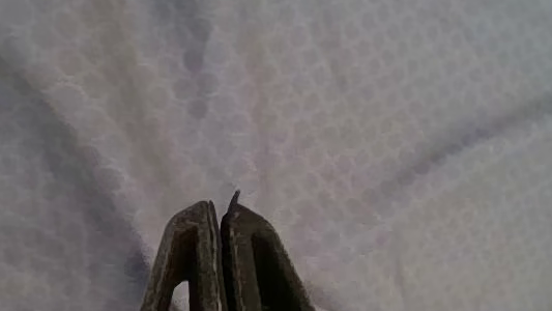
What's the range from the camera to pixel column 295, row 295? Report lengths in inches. about 4.1 inches
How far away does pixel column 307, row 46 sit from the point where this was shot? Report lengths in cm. about 22.3 centimeters
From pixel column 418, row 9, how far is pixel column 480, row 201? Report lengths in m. about 0.084 meters
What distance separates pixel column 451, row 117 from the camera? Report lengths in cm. about 26.8 centimeters
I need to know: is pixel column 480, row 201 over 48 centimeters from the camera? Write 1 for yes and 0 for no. 0
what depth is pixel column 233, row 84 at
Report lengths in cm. about 20.5 centimeters
